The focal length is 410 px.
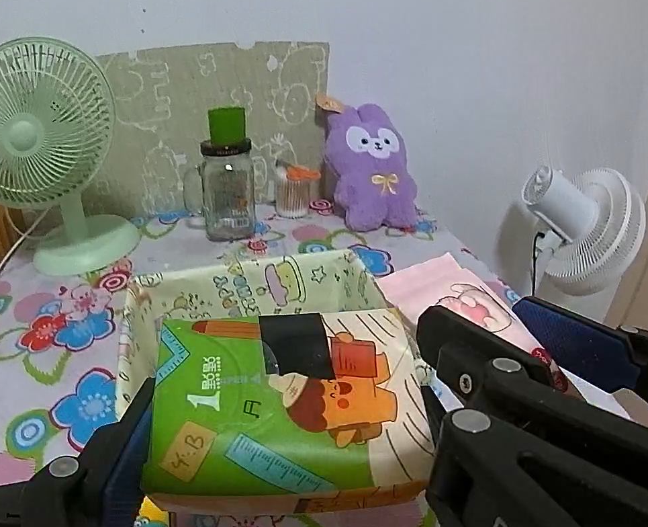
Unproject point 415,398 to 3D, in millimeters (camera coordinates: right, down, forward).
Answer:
(24, 34, 100)

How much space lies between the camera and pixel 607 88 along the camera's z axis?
82.7 cm

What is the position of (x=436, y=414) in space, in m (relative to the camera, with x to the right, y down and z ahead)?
(0.029, 0.037, 0.097)

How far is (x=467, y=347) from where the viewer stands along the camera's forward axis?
108 mm

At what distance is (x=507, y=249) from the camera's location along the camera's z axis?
0.964 meters

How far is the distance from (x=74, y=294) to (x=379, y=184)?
1.509 ft

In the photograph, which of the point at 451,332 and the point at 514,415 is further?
the point at 451,332

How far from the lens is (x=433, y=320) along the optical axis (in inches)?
4.84

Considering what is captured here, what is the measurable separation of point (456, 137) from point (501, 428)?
2.634ft

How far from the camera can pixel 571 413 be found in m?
0.065

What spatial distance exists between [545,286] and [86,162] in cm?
102.3

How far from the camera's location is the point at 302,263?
355 millimetres

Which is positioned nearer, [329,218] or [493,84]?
[329,218]

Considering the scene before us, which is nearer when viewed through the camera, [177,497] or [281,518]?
[177,497]

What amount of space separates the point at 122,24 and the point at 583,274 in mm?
935

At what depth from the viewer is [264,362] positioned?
0.102 metres

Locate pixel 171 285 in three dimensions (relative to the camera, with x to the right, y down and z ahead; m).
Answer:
(-0.124, 0.017, 0.321)

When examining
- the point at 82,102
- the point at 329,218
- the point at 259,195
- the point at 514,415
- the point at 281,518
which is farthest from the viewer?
the point at 259,195

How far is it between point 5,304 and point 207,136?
41.3cm

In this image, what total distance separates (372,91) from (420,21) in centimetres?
16.8

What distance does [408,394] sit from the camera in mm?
101

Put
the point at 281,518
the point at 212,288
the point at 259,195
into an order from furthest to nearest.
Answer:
the point at 259,195, the point at 212,288, the point at 281,518

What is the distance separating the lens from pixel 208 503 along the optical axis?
82mm
